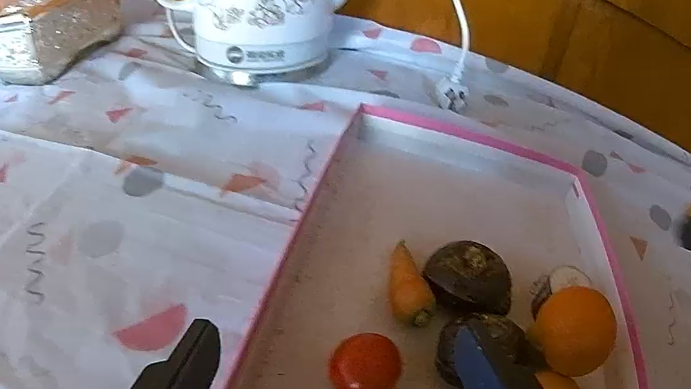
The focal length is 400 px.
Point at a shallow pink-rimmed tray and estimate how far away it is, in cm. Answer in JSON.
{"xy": [327, 185], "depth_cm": 22.8}
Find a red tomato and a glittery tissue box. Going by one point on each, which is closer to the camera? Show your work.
Red tomato: pixel (364, 366), depth ≈ 14.3 cm
Glittery tissue box: pixel (51, 31), depth ≈ 32.8 cm
Compare the depths: 14.3 < 32.8
Closer to the camera: red tomato
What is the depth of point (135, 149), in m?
0.265
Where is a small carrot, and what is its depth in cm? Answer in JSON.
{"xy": [409, 286], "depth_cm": 17.9}
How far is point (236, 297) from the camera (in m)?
0.188
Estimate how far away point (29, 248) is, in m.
0.186
